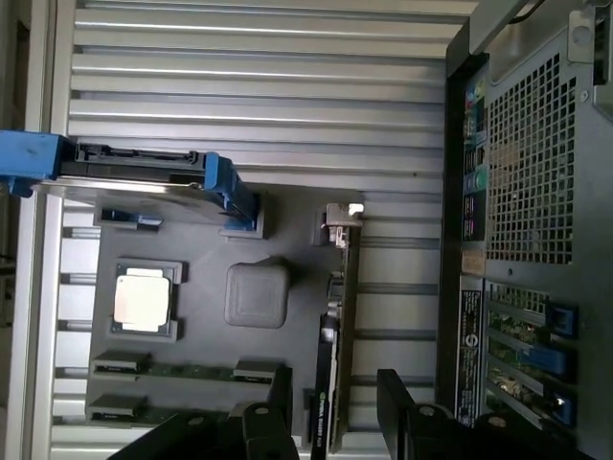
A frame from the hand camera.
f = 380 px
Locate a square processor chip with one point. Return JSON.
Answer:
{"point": [145, 298]}
